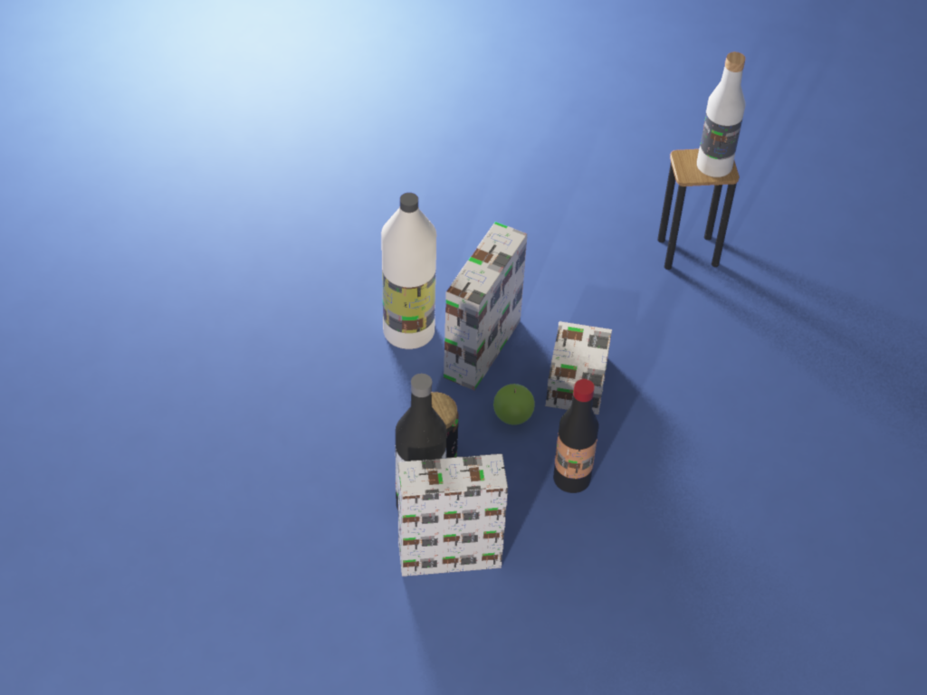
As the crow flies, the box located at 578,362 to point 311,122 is 3 ft.
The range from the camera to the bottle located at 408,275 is 8 ft.
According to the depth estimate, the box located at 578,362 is 9 ft from the camera.
